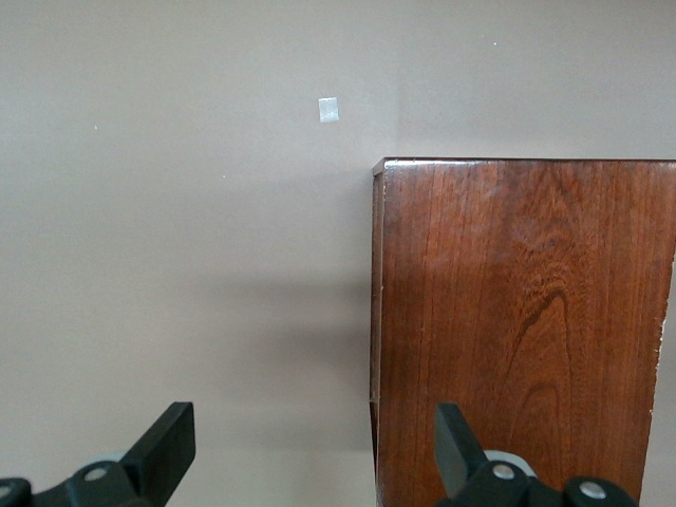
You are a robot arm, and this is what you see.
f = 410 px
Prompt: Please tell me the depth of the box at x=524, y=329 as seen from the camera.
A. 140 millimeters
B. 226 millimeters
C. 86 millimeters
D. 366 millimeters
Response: D.

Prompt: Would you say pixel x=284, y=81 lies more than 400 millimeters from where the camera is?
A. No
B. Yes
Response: B.

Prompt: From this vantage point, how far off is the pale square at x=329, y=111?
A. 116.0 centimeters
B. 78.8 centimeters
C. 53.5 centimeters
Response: C.

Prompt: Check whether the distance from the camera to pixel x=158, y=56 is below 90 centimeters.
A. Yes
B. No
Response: A.

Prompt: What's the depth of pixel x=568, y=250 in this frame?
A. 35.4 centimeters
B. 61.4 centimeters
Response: A.

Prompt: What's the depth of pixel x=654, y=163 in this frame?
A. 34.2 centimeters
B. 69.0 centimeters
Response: A.

